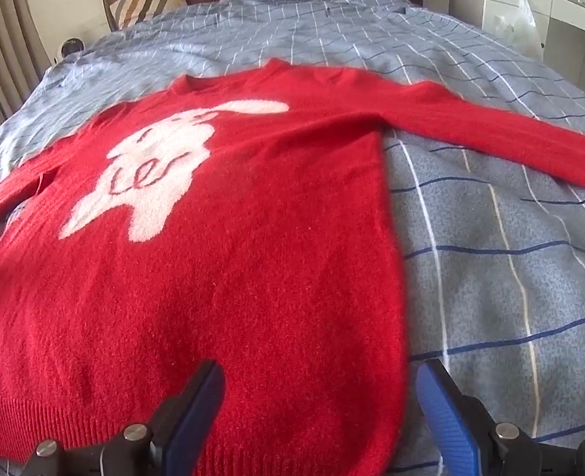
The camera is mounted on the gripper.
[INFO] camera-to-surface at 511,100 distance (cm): 32.0
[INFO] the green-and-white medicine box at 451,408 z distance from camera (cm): No green-and-white medicine box visible
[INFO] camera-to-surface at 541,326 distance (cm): 12.6
